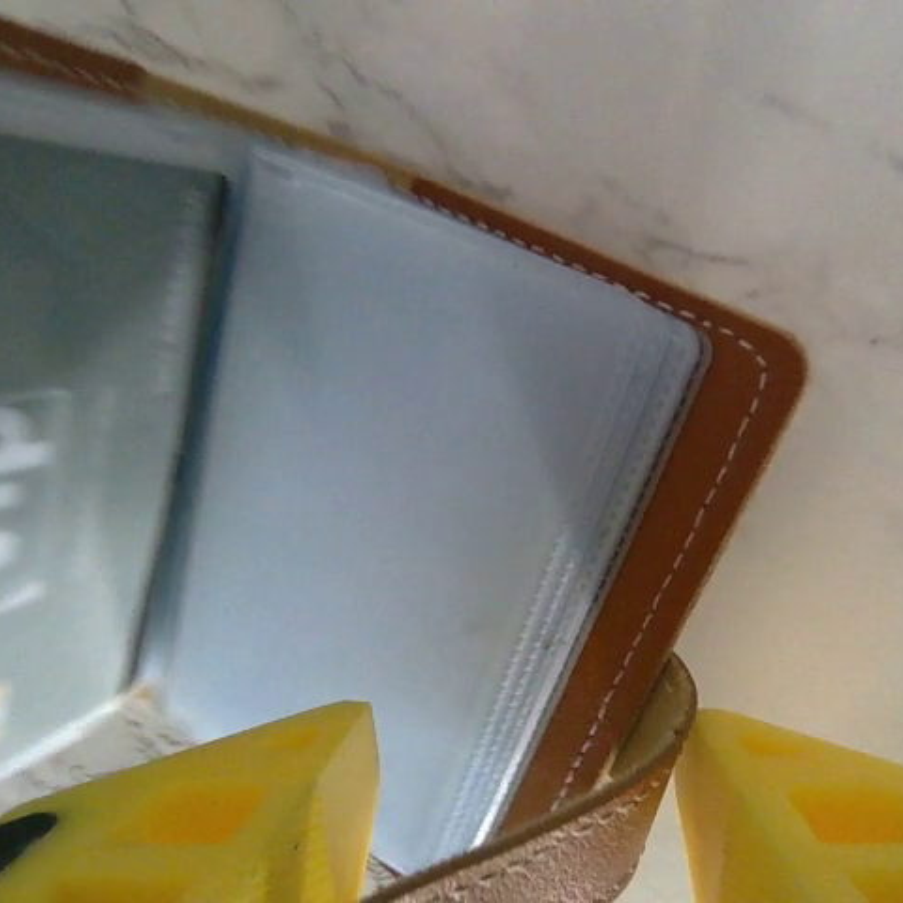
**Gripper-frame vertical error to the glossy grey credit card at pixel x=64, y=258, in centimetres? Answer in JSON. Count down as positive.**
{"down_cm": -6}

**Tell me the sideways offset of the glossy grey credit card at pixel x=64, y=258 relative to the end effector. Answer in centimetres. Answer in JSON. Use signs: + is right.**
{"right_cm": -5}

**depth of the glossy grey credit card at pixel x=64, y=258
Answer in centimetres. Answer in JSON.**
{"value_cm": 8}

